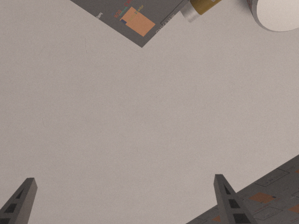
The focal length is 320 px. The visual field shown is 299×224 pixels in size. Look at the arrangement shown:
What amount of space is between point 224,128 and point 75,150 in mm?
281

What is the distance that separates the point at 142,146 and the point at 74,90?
0.602ft

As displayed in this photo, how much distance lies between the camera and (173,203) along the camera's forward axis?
787 millimetres

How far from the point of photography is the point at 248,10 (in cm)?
39.4

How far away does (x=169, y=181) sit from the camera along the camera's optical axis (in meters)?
0.71

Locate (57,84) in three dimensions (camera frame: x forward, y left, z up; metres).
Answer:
(0.474, 0.138, 0.042)

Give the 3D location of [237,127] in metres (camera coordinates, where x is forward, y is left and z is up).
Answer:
(0.569, -0.158, -0.027)

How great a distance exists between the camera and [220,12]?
39.6cm

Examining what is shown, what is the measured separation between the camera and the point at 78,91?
488 millimetres

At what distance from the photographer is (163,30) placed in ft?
1.35

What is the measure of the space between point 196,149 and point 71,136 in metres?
0.24

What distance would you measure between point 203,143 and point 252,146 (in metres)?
0.10

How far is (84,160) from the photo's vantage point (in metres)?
0.63

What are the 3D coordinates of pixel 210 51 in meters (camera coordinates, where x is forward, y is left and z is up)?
(0.440, -0.084, 0.084)

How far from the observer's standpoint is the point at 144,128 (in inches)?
22.09

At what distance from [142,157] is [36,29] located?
32.6cm

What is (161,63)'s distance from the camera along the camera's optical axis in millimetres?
452
